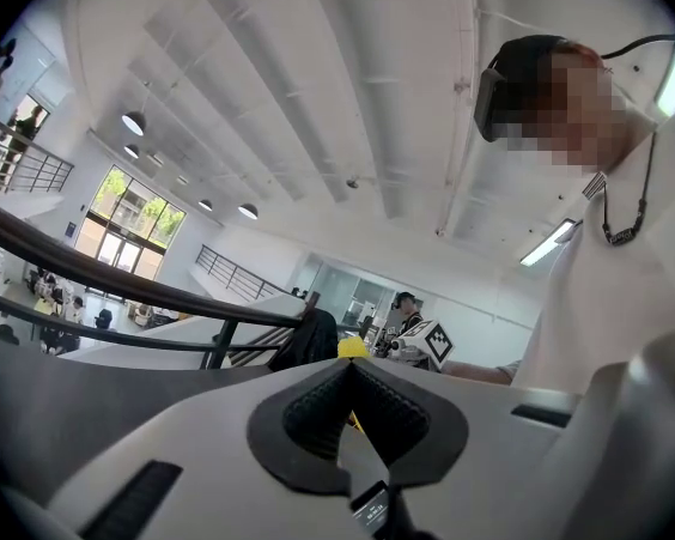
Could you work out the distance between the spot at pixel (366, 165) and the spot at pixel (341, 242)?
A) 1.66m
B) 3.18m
A)
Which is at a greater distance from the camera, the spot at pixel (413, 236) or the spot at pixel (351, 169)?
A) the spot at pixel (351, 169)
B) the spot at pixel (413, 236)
B)
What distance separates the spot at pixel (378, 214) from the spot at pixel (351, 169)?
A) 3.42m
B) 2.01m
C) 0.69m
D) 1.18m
D)
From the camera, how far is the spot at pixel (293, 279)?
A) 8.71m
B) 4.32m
B)
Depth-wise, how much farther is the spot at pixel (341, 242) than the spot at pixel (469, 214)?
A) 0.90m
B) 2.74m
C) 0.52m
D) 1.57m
D)
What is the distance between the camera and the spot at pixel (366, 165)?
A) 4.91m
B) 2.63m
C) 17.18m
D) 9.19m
B)
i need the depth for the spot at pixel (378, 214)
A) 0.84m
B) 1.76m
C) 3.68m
C)
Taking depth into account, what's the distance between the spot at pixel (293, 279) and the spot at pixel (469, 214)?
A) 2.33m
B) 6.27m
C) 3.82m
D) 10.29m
C)
